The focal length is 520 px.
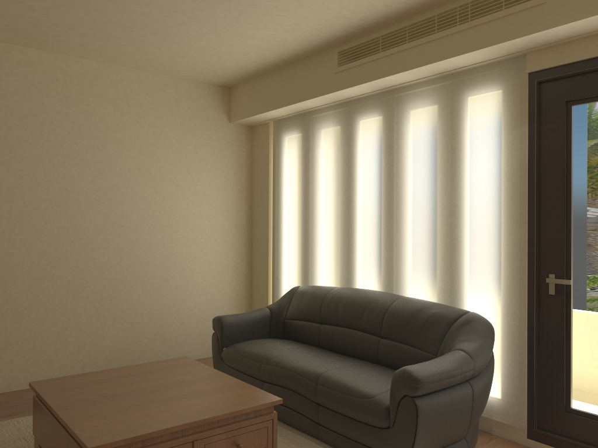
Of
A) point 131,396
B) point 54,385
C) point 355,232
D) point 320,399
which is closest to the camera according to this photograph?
point 131,396

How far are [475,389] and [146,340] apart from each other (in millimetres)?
3332

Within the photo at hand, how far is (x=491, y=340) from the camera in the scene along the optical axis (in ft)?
10.9

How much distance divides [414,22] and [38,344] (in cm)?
414

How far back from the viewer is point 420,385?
9.31 feet

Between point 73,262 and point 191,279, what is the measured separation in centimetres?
122

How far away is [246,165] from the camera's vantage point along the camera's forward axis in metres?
5.97

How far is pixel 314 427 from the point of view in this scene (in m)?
3.49

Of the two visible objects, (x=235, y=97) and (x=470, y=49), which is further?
(x=235, y=97)

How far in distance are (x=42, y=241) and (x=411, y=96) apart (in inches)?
135

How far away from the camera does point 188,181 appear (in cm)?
552

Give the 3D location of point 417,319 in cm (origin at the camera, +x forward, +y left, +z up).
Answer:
(363, -83, -67)

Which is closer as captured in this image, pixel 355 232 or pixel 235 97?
pixel 355 232

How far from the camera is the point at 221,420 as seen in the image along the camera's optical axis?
267 cm

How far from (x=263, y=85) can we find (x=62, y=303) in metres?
2.86

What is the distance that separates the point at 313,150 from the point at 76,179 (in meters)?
2.25

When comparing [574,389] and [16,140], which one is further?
[16,140]

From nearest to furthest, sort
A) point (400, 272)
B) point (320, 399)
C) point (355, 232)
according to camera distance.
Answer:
1. point (320, 399)
2. point (400, 272)
3. point (355, 232)

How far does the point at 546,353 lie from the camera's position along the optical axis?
3342mm

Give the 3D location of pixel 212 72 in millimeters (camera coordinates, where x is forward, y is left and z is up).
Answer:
(5260, 881, 1539)

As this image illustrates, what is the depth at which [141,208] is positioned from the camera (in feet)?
17.1

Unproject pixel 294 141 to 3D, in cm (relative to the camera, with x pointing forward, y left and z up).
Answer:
(536, 5, 85)

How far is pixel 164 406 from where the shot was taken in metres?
2.74
